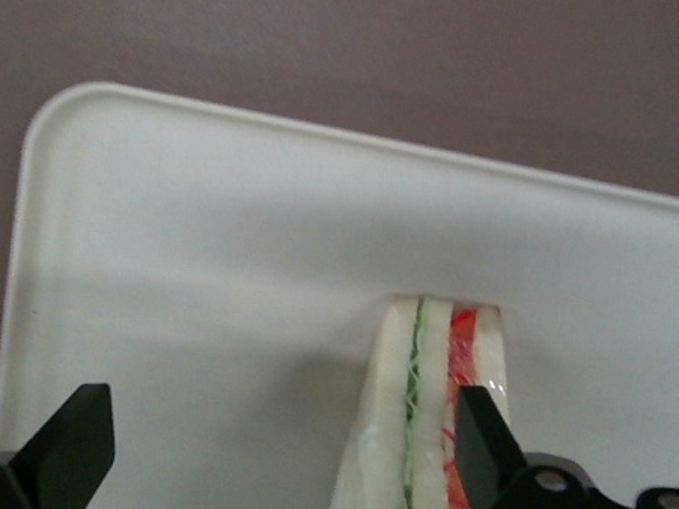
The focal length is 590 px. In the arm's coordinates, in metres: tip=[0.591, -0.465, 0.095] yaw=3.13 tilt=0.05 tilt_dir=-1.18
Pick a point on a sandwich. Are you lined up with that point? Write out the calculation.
Sandwich: pixel (426, 426)
Where the gripper would land: (307, 305)
Gap right in the picture ≈ 0.042 m
Gap up in the picture ≈ -0.025 m
Picture right, in the arm's axes = (cos(yaw), sin(yaw)) = (cos(3.13), sin(3.13)) = (-1.000, 0.012)
Picture up, in the arm's axes = (-sin(yaw), cos(yaw)) = (-0.012, -1.000)
Move = gap right × picture right + gap up × picture up = 0.042 × (-1.000, 0.012) + (-0.025) × (-0.012, -1.000) = (-0.042, 0.026) m
Target = tip + move = (0.591, -0.465) + (-0.042, 0.026) = (0.549, -0.439) m
Length of the move = √((-0.042)² + 0.026²) = 0.049 m
Lined up (within 0.02 m)? 0.049 ≥ 0.02, so no
